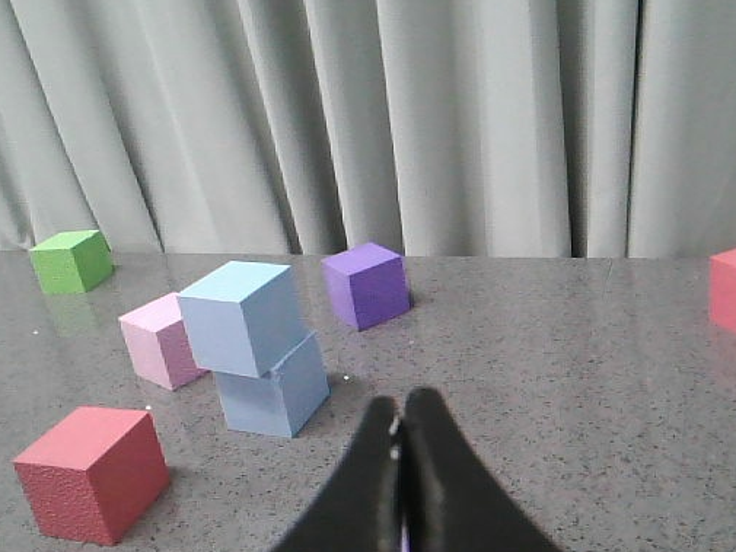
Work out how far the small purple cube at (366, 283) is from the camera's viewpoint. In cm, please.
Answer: 67.7cm
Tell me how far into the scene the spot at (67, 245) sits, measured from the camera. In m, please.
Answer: 0.890m
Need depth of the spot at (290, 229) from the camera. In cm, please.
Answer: 93.6cm
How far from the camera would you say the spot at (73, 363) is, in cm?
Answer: 72.8cm
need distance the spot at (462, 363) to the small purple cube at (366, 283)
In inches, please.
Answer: 5.0in
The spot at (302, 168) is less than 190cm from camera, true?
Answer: yep
